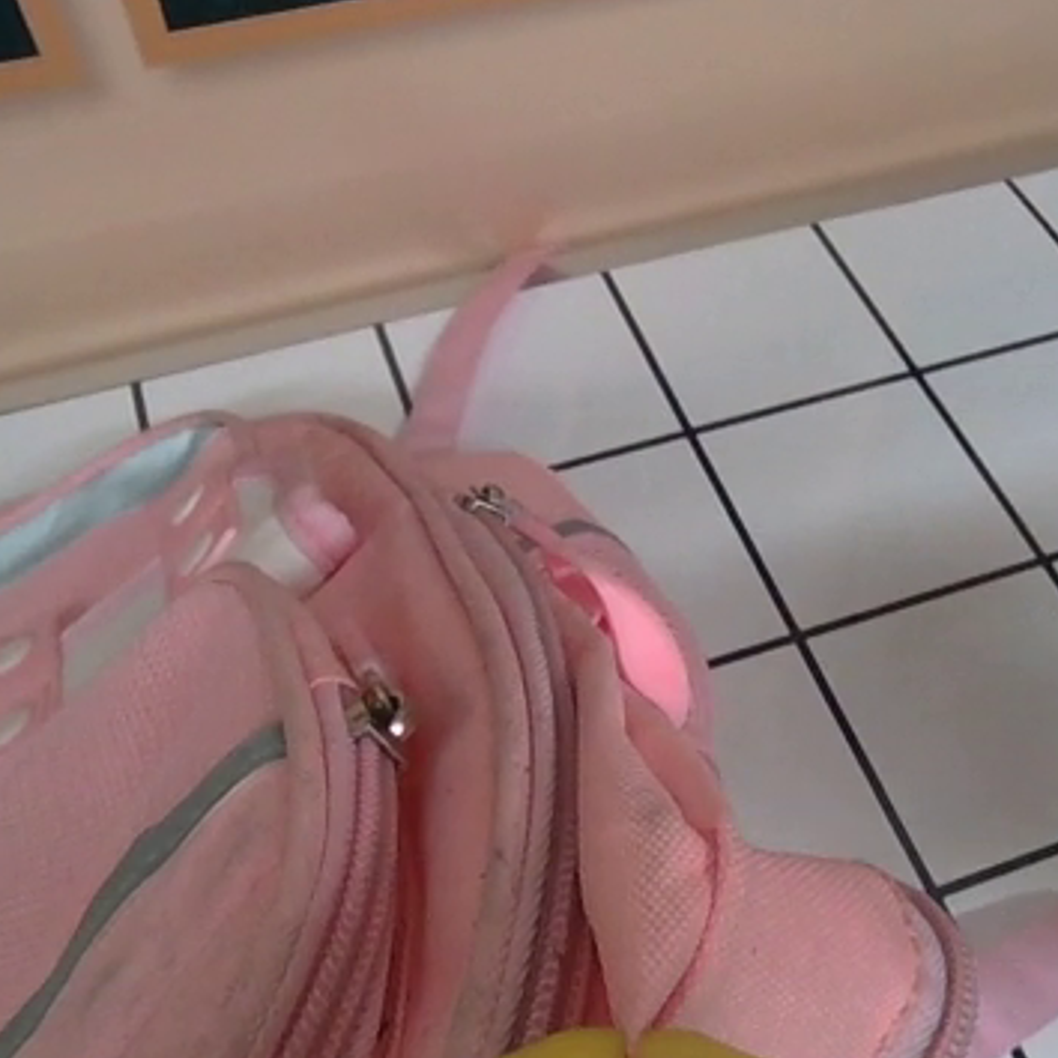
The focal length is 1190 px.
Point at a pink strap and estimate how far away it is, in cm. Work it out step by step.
Location: (1053, 963)
Opposite edges: (1004, 935), (1056, 1015)
Span in the image = sqrt((1056 - 1004)^2 + (1015 - 935)^2) = 95 px
True span ≈ 2.7 cm
Distance from the camera = focal length * true span / span in the image = 1190 * 2.7 / 95 = 33.8 cm
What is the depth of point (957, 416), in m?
0.469
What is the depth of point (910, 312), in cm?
50.0
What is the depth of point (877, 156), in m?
0.560
